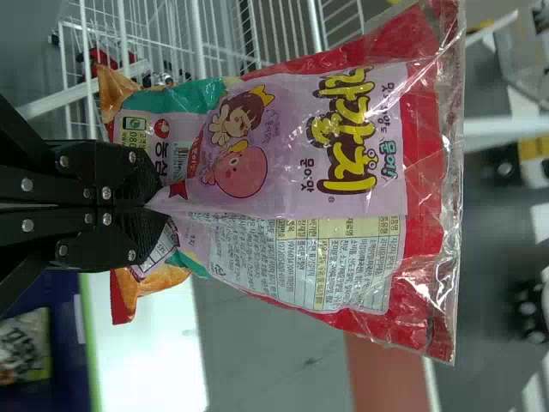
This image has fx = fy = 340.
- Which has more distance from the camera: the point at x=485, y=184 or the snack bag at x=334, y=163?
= point at x=485, y=184
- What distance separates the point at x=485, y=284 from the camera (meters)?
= 3.54
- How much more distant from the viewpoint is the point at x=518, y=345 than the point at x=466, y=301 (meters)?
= 0.57
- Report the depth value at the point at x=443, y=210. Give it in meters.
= 0.15
